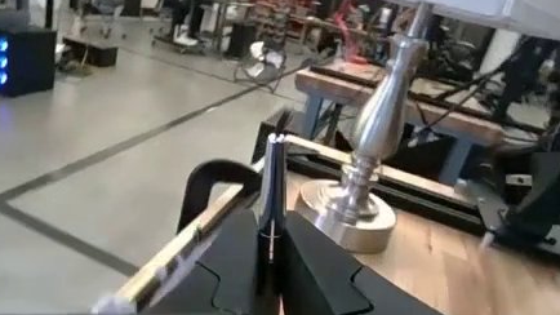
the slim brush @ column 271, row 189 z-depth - 101 millimetres
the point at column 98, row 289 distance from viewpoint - 1413 millimetres
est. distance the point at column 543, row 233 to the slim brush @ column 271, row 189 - 651 millimetres
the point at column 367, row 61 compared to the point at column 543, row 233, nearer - The point at column 543, row 233
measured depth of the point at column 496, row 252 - 603 millimetres
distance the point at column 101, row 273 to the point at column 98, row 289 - 92 millimetres
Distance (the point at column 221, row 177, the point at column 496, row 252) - 392 millimetres
